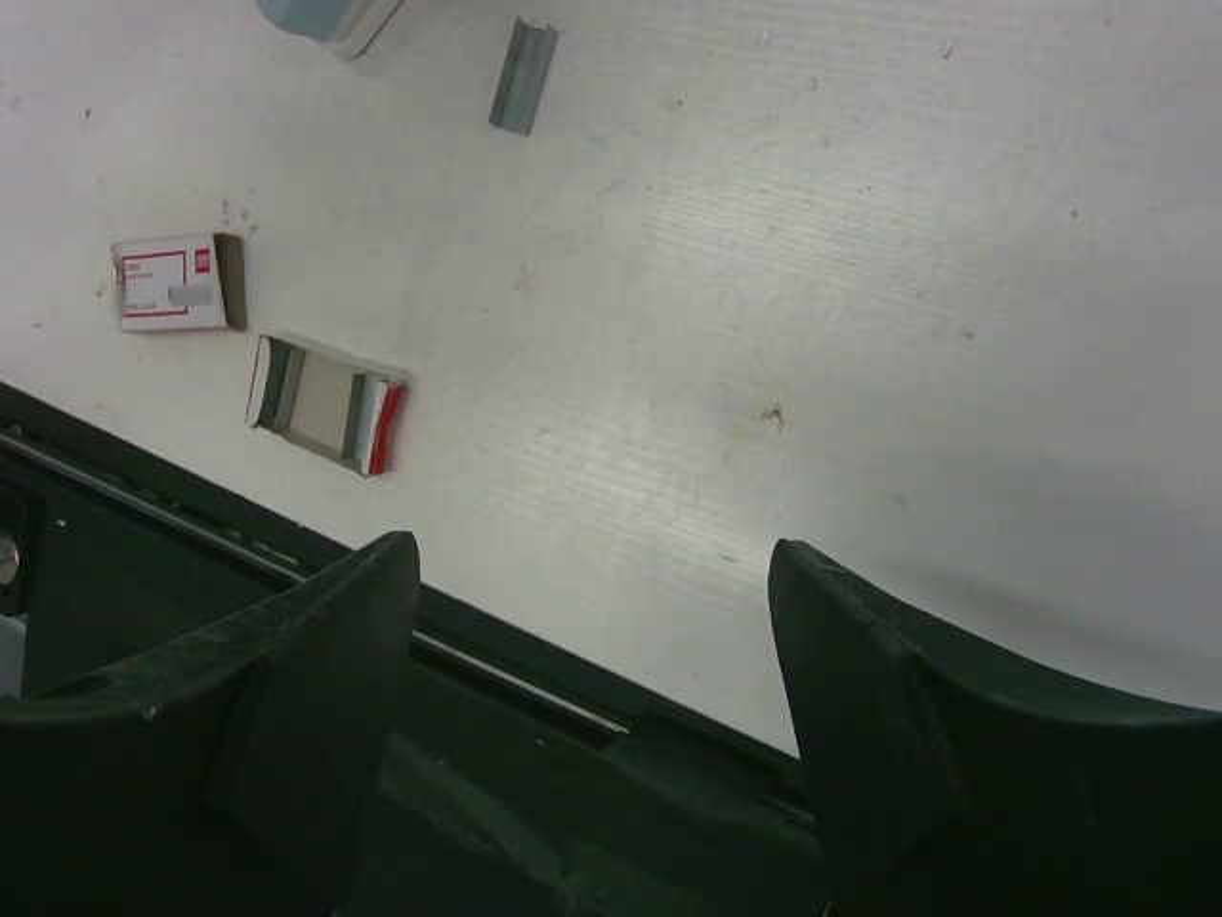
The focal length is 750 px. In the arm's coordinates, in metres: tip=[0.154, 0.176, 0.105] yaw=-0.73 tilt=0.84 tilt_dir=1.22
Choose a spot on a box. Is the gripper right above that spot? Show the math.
Box: pixel (180, 285)
Where the gripper would land: (723, 482)
Gap right in the image ≈ -0.231 m
Gap up in the image ≈ 0.072 m
Image right, in the arm's axes = (cos(yaw), sin(yaw)) = (cos(-0.73), sin(-0.73)) = (0.745, -0.667)
Image up, in the arm's axes = (-sin(yaw), cos(yaw)) = (0.667, 0.745)
Move = gap right × image right + gap up × image up = -0.231 × (0.745, -0.667) + 0.072 × (0.667, 0.745) = (-0.124, 0.208) m
Target = tip + move = (0.154, 0.176) + (-0.124, 0.208) = (0.030, 0.384) m
Distance to move = √((-0.124)² + 0.208²) = 0.242 m
Lined up (within 0.02 m)? 0.242 ≥ 0.02, so no
